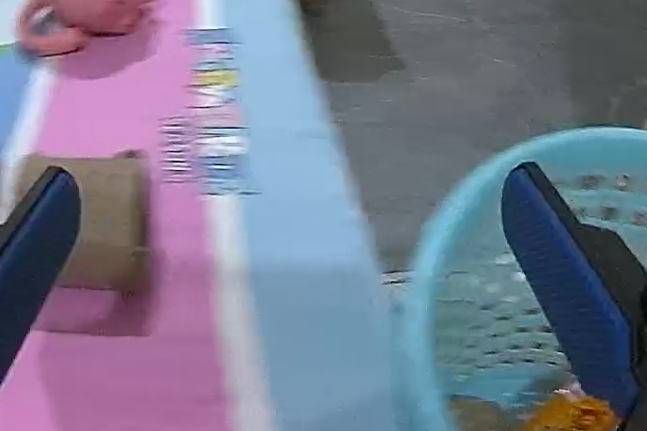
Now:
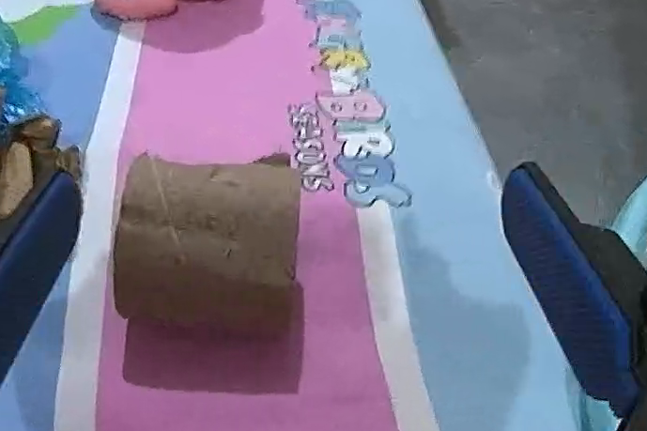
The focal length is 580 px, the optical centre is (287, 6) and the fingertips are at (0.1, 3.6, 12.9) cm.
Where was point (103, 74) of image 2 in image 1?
[21, 99]
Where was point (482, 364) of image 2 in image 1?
[310, 317]
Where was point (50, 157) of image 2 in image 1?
out of view
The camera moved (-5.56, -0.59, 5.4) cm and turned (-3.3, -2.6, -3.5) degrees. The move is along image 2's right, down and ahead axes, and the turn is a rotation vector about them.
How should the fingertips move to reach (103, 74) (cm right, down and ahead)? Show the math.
In image 1: (21, 99)
Lens distortion: too large to triangulate
Depth by eye ≈ 26.9 cm
Right of the camera ≈ -8.9 cm
Down from the camera ≈ 3.3 cm
Offset = (right, down, depth) - fingertips = (-8.9, 3.3, 26.9) - (0.1, 3.6, 12.9) = (-9.0, -0.3, 14.0) cm
If I closed now, would that point be between the fingertips? no
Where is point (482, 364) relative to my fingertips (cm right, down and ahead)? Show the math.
In image 1: (310, 317)
Lens distortion: too large to triangulate
Depth by eye ≈ 15.9 cm
Right of the camera ≈ 6.5 cm
Down from the camera ≈ 12.0 cm
Offset = (right, down, depth) - fingertips = (6.5, 12.0, 15.9) - (0.1, 3.6, 12.9) = (6.4, 8.4, 3.0) cm
If I closed now, would that point be between the fingertips? no
